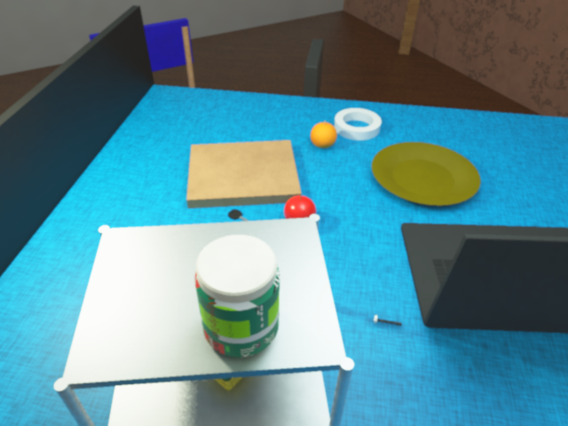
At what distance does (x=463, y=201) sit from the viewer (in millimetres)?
932

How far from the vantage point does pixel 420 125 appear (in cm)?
118.4

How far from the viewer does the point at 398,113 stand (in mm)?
1230

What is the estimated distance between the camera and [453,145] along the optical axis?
1.119 meters

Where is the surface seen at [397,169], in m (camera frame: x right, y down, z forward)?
(0.251, -0.096, 1.034)

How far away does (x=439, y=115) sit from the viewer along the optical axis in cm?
122.2

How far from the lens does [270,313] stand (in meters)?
0.449

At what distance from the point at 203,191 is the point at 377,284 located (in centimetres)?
39.1

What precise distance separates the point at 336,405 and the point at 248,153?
636 millimetres

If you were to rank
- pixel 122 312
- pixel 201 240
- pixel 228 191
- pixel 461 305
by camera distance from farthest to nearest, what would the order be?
pixel 228 191 → pixel 461 305 → pixel 201 240 → pixel 122 312

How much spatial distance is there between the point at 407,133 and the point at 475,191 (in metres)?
0.264

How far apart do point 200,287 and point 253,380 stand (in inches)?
10.59

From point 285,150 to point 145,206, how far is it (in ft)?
1.101

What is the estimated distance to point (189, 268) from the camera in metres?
0.569

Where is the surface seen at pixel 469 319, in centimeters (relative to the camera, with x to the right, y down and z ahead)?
(28.0, 16.0, 70.5)

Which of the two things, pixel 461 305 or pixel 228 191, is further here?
pixel 228 191

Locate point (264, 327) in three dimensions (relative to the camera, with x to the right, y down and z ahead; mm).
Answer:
(-19, 114, 456)

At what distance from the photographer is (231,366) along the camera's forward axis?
0.472 metres

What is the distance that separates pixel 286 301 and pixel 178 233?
0.593 ft

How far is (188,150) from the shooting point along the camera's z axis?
1.087m

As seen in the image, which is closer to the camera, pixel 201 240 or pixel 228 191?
pixel 201 240

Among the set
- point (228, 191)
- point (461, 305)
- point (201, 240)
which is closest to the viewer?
point (201, 240)
